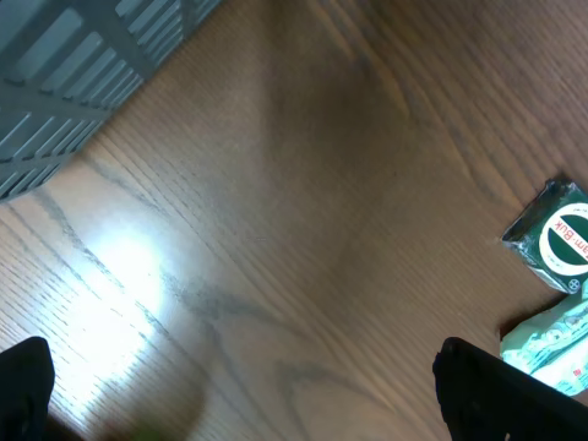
### what's the side-to-side gap from the fingers to the packet at (x=565, y=347)
Use inches.
right: 9.8 in

### Distance from the jaw tips to the packet at (x=565, y=347) along the approach axis? Use inches.
6.3 in

